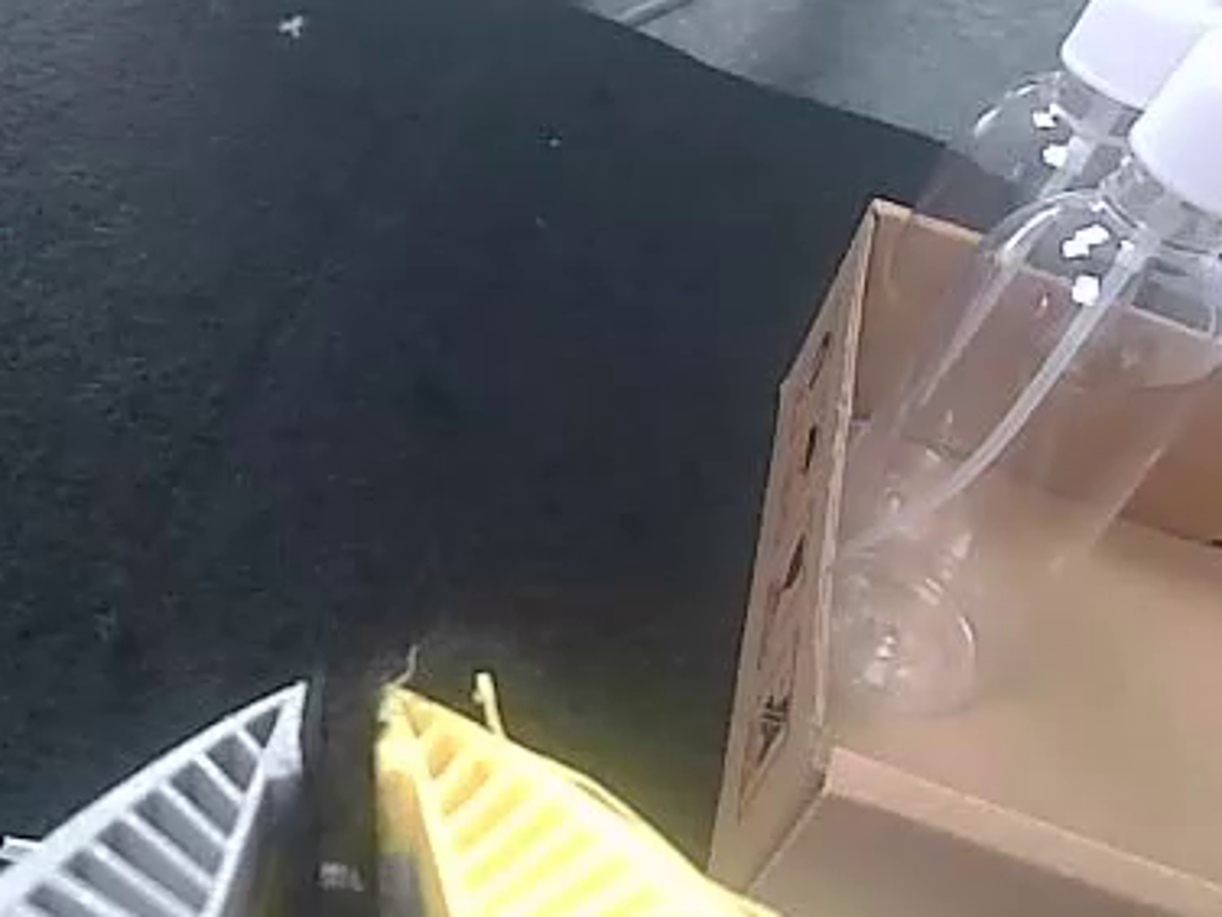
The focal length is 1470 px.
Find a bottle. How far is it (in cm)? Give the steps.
Pixel: (1054, 378)
Edges: (1005, 220), (1220, 366)
Span in the image = √((1220 - 1005)² + (366 - 220)²) = 260 px
Real span ≈ 4.5 cm
Depth = focal length × real span / span in the image = 1470 × 4.5 / 260 = 25.4 cm
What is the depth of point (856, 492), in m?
0.313
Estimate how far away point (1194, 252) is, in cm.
24.8
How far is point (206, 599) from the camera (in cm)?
26.3
